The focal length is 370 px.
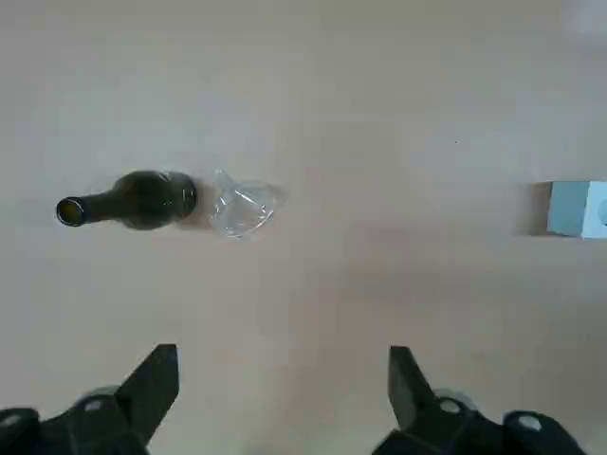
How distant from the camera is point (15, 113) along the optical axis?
610 millimetres

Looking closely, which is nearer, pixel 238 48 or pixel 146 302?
pixel 238 48

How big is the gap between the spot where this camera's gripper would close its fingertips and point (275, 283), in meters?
0.51

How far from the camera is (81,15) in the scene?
1.943ft

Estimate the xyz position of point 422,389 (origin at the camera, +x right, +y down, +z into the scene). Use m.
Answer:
(0.034, 0.046, 0.107)

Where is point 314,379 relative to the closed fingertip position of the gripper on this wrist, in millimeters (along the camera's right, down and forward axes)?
(26, 226, 534)

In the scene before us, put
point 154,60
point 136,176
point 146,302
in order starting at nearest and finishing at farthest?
1. point 136,176
2. point 154,60
3. point 146,302

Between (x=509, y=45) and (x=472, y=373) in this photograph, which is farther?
(x=472, y=373)

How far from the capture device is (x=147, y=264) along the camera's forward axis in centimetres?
65.3

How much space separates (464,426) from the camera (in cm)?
8.9

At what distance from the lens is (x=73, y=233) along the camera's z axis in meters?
0.64

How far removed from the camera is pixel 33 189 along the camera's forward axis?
2.062 ft

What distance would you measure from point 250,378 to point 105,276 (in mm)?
323

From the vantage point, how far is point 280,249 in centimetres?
65.5

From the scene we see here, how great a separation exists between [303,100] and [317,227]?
219 mm

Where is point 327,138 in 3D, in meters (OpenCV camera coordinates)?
(0.039, -0.161, 0.629)

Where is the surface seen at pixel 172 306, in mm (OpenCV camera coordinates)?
(-241, 134, 665)

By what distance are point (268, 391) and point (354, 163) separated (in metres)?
0.45

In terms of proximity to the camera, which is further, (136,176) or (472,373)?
(472,373)

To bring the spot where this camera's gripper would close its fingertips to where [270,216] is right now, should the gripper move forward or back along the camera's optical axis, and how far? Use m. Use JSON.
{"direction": "forward", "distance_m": 0.489}

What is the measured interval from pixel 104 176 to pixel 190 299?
258mm

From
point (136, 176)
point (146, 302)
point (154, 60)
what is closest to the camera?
point (136, 176)

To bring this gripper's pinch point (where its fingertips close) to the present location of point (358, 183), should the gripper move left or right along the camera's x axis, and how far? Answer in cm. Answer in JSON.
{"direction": "right", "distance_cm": 10.2}

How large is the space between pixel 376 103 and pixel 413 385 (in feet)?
1.92

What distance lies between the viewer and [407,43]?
2.000 feet

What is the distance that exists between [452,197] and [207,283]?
0.46 m

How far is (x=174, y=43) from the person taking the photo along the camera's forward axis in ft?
1.97
